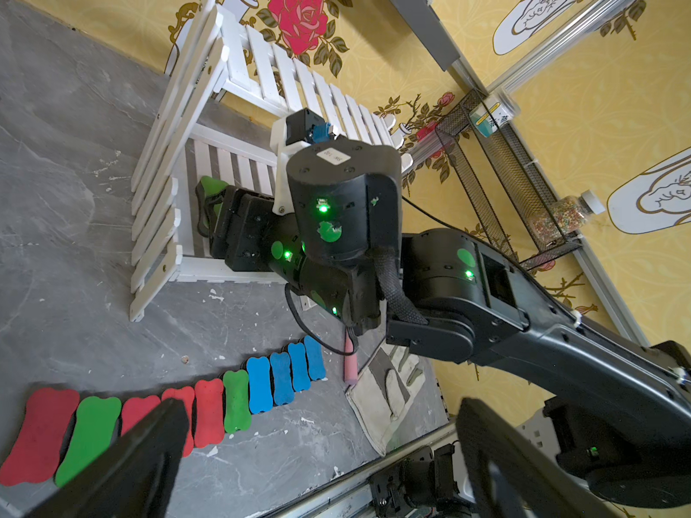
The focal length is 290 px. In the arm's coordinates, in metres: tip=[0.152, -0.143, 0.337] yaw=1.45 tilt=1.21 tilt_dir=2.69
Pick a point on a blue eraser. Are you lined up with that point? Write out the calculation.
Blue eraser: pixel (256, 364)
Going straight down, the gripper lands at: (113, 453)
Error right in the image ≈ 0.148 m
Error up in the image ≈ 0.109 m
Image right, in the arm's axes = (cos(yaw), sin(yaw)) = (cos(1.45), sin(1.45)) = (0.121, 0.993)
Image up, in the arm's axes = (-sin(yaw), cos(yaw)) = (-0.993, 0.121)
Move = error right × image right + error up × image up = 0.148 × (0.121, 0.993) + 0.109 × (-0.993, 0.121) = (-0.090, 0.160) m
New position = tip + move = (0.152, -0.143) + (-0.090, 0.160) = (0.062, 0.017) m
Distance to move = √((-0.090)² + 0.160²) = 0.184 m
Lined up (within 0.02 m)? 0.184 ≥ 0.02, so no
